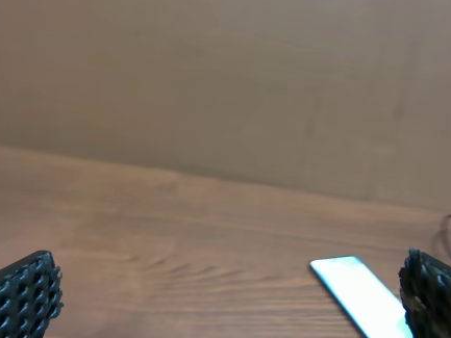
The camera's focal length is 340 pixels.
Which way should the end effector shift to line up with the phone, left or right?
right
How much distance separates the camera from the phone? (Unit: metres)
0.380m
